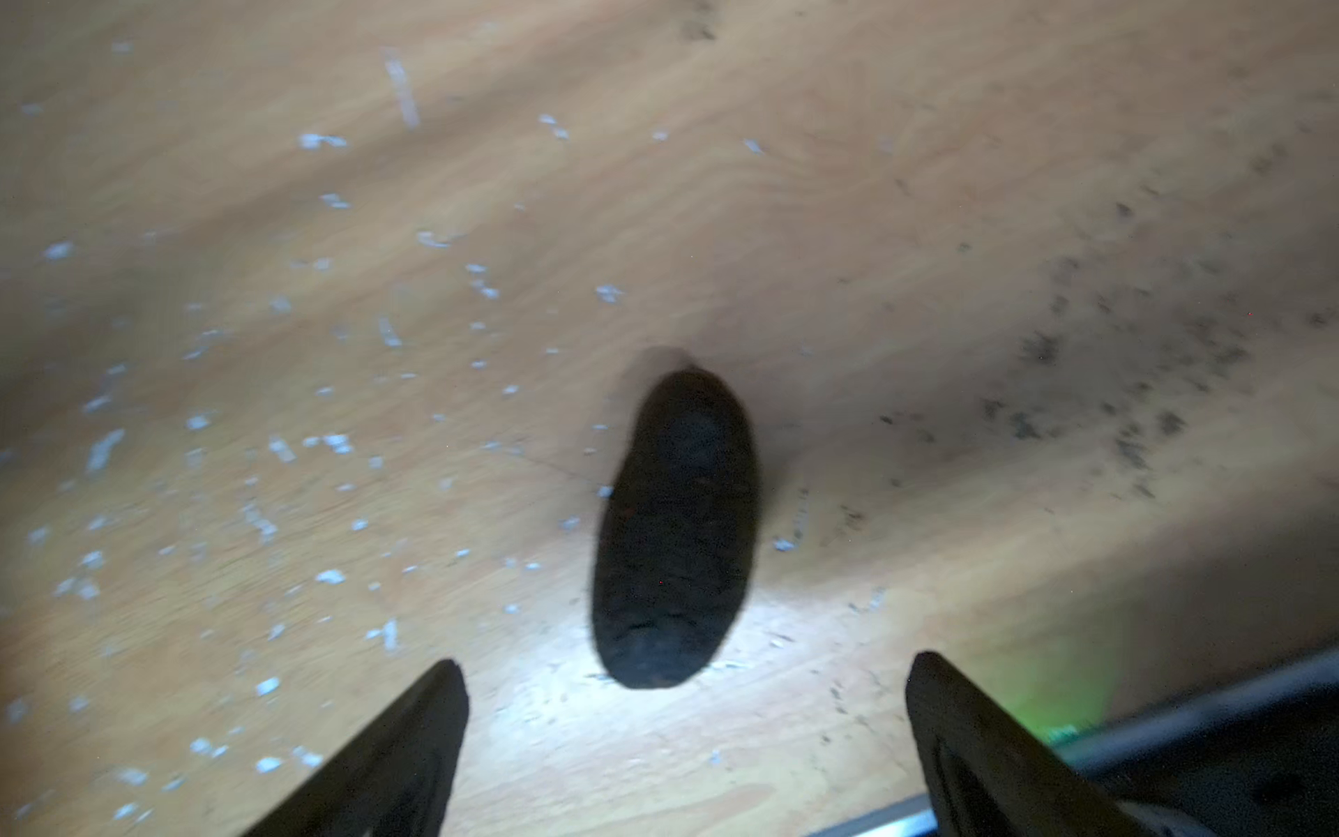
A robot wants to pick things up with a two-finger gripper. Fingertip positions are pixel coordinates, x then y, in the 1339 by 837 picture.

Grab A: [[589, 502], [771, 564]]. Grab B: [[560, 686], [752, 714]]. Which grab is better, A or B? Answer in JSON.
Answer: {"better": "A", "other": "slips"}

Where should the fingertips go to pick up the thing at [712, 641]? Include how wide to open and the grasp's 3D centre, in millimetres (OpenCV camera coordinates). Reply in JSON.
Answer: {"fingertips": [[573, 502], [787, 534]], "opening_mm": 79, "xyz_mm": [2, 35, 171]}

